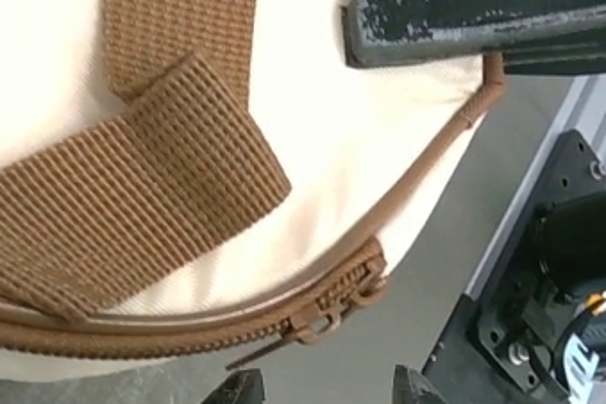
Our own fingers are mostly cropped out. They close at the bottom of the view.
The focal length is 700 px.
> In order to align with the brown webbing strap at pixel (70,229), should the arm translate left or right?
Left, I think.
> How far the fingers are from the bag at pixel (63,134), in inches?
It measures 3 in.
